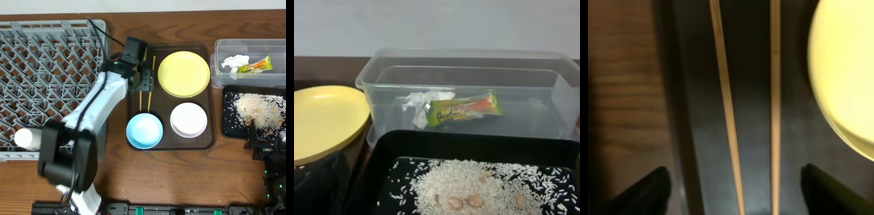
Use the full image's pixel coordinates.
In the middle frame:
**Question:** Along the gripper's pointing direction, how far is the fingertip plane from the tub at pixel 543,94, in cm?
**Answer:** 20.6 centimetres

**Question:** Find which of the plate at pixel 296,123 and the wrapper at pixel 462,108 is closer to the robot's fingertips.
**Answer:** The wrapper

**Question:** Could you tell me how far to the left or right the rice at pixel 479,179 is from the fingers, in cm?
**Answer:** Right by 2.8 centimetres

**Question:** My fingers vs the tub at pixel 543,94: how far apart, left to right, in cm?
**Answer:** Right by 11.6 centimetres

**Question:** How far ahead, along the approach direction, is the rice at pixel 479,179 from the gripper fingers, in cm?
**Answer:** 14.0 centimetres

